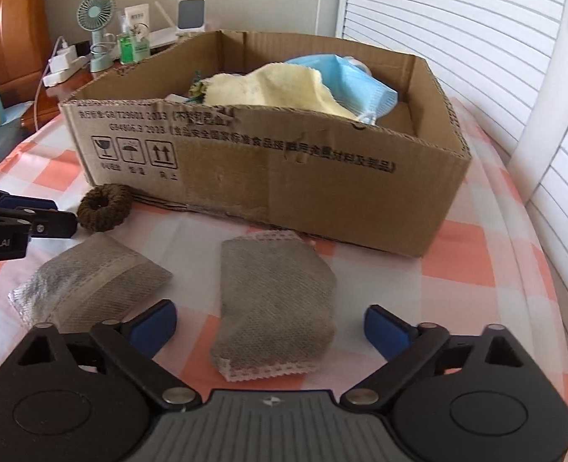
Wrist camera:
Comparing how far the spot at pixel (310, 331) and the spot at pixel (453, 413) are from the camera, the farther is the spot at pixel (310, 331).
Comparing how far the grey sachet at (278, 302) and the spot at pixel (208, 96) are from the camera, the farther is the spot at pixel (208, 96).
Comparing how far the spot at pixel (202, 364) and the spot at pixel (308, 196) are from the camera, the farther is the spot at pixel (308, 196).
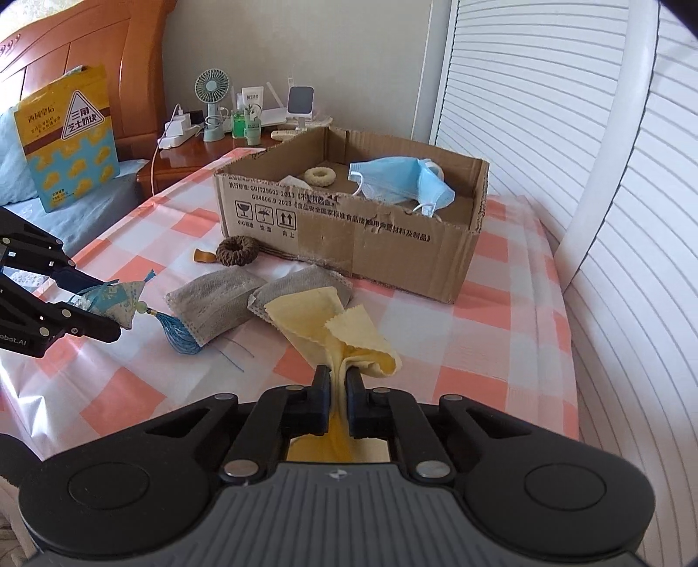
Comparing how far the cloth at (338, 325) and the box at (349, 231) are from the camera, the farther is the box.
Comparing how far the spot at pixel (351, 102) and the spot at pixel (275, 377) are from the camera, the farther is the spot at pixel (351, 102).
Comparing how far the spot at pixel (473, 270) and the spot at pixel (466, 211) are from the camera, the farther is the spot at pixel (466, 211).
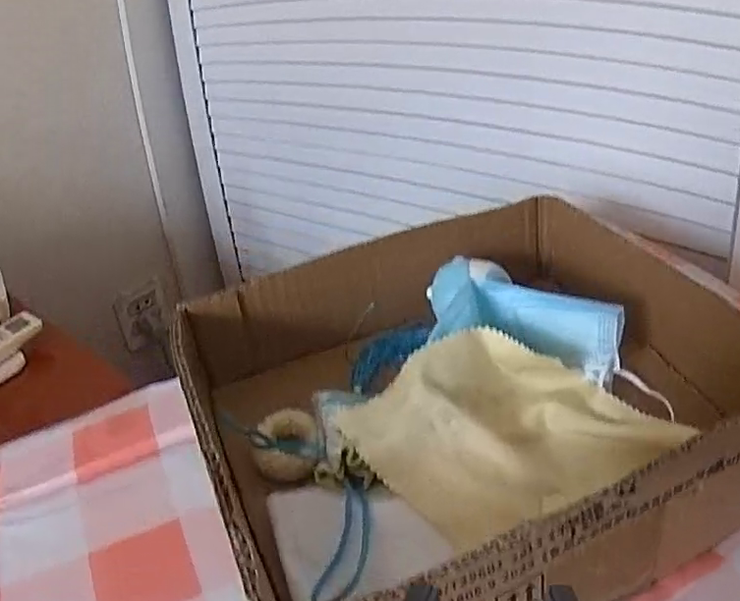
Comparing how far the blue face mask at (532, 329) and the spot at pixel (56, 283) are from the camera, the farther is the spot at pixel (56, 283).
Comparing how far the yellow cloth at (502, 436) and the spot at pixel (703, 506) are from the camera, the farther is the yellow cloth at (502, 436).
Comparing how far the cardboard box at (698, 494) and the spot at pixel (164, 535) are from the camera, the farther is the spot at pixel (164, 535).
